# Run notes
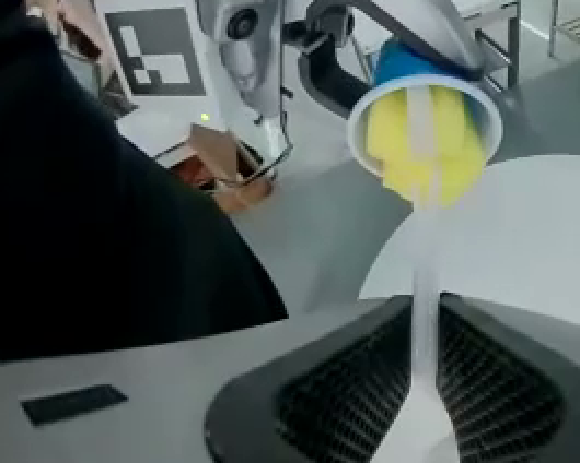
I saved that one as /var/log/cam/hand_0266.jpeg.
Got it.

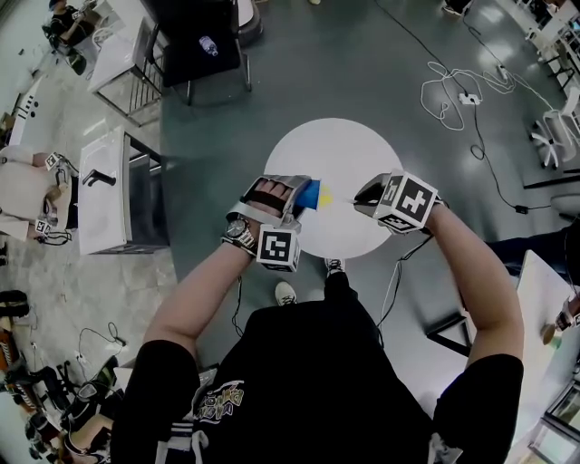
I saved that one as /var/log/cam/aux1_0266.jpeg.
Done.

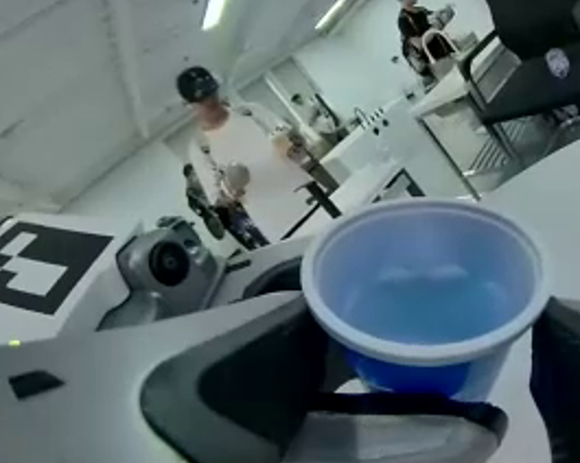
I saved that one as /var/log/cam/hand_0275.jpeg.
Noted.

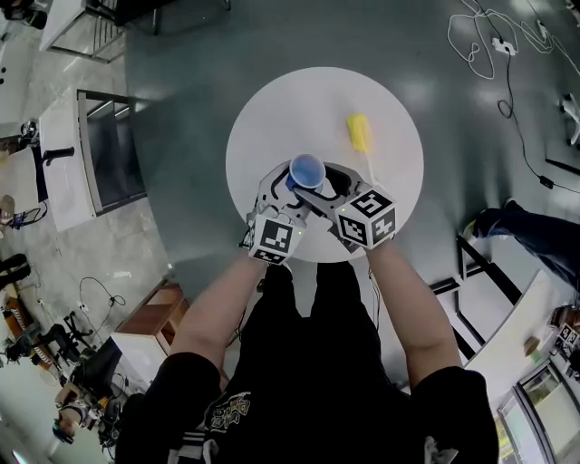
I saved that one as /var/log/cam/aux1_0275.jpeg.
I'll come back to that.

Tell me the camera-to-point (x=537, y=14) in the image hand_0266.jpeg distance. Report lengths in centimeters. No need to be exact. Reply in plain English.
That's 145 cm.

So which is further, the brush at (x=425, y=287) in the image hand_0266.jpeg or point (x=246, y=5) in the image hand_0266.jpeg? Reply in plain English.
Looks like point (x=246, y=5) in the image hand_0266.jpeg.

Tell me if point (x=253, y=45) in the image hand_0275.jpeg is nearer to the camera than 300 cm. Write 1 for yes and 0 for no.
0

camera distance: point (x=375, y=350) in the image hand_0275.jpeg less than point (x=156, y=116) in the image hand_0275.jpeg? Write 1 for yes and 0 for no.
1

